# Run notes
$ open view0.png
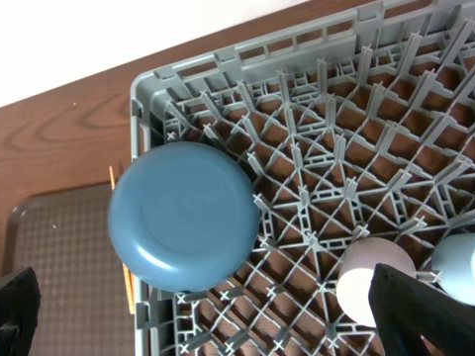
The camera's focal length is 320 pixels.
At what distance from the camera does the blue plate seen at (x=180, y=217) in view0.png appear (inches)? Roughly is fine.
15in
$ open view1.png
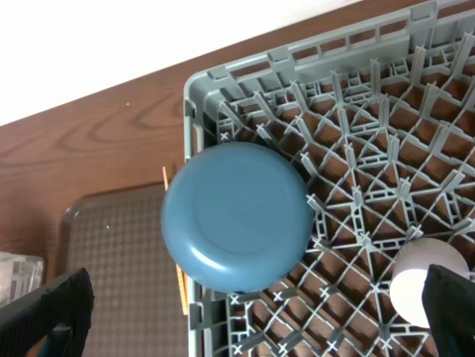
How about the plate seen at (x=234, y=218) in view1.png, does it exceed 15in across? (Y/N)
N
